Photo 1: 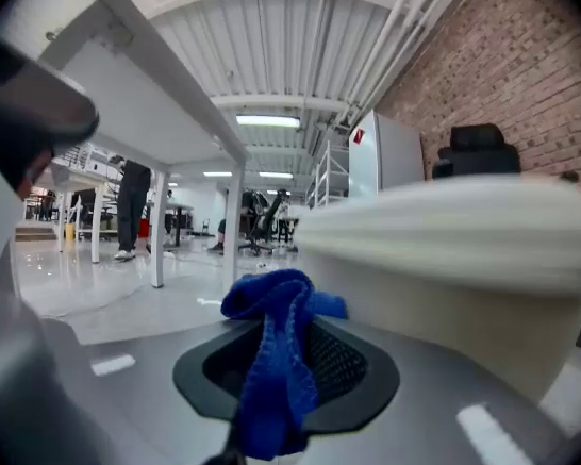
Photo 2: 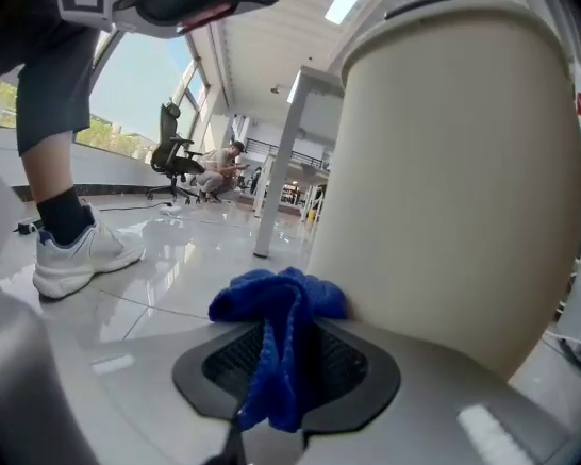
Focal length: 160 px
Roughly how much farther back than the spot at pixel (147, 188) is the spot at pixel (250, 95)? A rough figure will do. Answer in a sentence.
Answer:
The front-to-back separation from the spot at pixel (147, 188) back to the spot at pixel (250, 95) is 1.8m.
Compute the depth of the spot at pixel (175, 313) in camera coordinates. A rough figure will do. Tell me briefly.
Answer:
The spot at pixel (175, 313) sits 0.2m from the camera.
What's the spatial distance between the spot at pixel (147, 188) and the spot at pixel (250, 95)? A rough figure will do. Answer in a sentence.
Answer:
The distance of the spot at pixel (147, 188) from the spot at pixel (250, 95) is about 3.5m.
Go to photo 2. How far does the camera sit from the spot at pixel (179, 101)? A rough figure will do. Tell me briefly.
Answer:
The depth of the spot at pixel (179, 101) is 1.9m.
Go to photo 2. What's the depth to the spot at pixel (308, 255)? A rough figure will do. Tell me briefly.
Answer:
The spot at pixel (308, 255) sits 0.8m from the camera.
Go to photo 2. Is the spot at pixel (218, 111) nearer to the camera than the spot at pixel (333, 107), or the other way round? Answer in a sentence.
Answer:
Weighing the spot at pixel (333, 107) against the spot at pixel (218, 111) for camera distance, the nearer is the spot at pixel (333, 107).
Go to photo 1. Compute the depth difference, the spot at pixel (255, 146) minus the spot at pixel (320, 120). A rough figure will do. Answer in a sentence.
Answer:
The extra depth of the spot at pixel (255, 146) over the spot at pixel (320, 120) is 1.1m.
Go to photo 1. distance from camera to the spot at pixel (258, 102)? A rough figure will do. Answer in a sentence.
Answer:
Along the camera's viewing axis, the spot at pixel (258, 102) is 2.4m out.
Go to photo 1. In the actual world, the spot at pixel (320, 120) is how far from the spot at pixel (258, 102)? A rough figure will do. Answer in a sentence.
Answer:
The spot at pixel (320, 120) and the spot at pixel (258, 102) sit about 1.4m from each other.
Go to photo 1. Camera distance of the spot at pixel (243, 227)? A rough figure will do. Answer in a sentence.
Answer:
In camera coordinates, the spot at pixel (243, 227) has a depth of 2.4m.
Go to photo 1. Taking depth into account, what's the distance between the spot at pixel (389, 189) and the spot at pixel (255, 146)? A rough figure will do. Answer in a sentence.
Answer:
The 3D distance between the spot at pixel (389, 189) and the spot at pixel (255, 146) comes to 4.1m.
